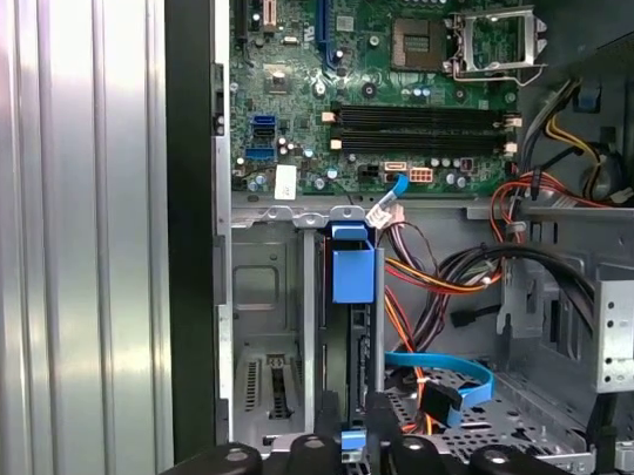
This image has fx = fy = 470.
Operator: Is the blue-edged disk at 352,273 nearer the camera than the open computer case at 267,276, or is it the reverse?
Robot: blue-edged disk
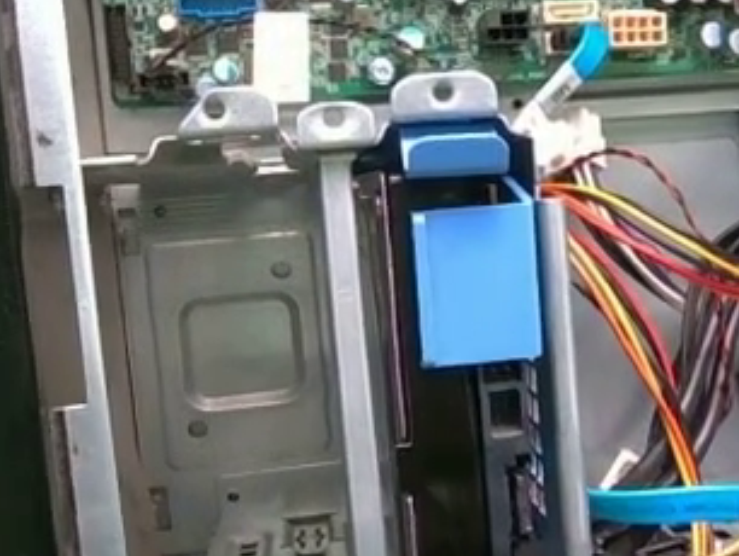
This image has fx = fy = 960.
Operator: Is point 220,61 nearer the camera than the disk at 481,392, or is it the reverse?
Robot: disk at 481,392
